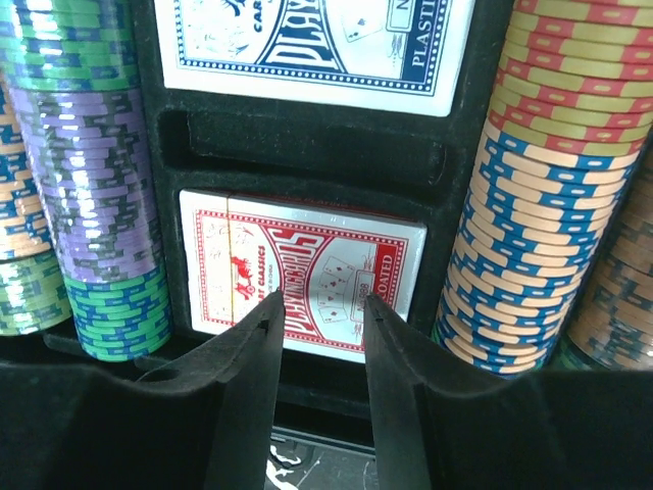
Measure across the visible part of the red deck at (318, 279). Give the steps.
Physical size: about 8.9 cm
Edges: (186, 254), (411, 298)
Size in pixels = sqrt((411 - 186)^2 + (298 - 254)^2) = 229 px
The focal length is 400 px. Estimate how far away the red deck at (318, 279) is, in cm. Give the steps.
Depth = focal length * physical size / size in pixels = 400 * 8.9 / 229 = 15.5 cm
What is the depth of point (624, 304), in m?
0.118
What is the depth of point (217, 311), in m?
0.169
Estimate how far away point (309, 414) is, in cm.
16.2
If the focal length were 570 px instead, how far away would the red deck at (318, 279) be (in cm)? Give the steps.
Depth = focal length * physical size / size in pixels = 570 * 8.9 / 229 = 22.2 cm
